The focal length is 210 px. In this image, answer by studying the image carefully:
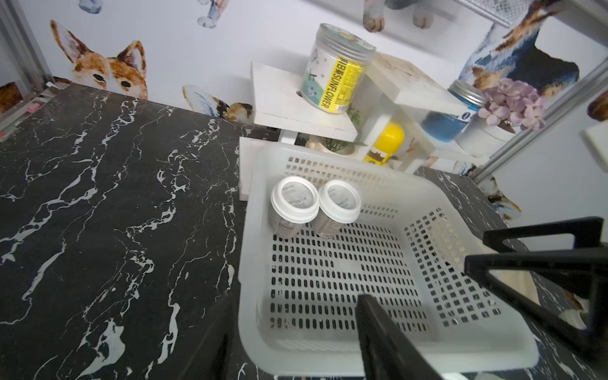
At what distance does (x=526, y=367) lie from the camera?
0.225 metres

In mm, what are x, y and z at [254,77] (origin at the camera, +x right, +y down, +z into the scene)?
(-65, -151, 319)

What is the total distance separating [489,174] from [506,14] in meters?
0.555

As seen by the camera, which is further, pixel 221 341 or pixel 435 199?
pixel 435 199

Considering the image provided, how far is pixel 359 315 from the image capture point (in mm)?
95

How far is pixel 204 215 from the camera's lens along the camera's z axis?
0.332m

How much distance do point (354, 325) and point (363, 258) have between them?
101 millimetres

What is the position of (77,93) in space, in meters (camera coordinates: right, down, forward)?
(-0.425, -0.167, 0.411)

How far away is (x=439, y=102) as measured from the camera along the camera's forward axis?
30.1cm

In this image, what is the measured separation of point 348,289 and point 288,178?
181mm

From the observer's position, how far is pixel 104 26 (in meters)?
0.389

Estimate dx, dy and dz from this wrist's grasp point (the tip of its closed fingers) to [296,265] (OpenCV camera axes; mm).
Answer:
(-2, 62, 224)

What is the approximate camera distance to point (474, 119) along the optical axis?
372 mm

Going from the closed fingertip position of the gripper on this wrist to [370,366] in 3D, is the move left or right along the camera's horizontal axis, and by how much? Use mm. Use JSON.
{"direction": "right", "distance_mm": 30}

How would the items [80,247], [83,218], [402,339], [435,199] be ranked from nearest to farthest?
[402,339]
[80,247]
[83,218]
[435,199]

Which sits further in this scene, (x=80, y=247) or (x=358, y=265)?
(x=358, y=265)

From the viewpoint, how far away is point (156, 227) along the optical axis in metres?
0.299

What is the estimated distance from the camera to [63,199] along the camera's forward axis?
0.926ft

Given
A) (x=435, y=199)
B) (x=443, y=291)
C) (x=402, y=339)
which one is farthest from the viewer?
(x=435, y=199)

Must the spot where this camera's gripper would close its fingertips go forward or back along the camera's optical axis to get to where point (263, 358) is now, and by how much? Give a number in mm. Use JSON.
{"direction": "forward", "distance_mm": 64}

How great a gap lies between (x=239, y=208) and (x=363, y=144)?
25.5cm

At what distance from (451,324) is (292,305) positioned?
0.241 meters

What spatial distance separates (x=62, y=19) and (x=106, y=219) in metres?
0.369

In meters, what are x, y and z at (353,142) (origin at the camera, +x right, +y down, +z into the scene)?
(0.108, -0.077, 0.411)

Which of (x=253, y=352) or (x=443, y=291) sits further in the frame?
(x=443, y=291)

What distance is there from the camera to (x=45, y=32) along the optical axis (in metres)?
0.386

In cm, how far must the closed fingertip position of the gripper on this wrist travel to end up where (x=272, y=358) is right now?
9.9
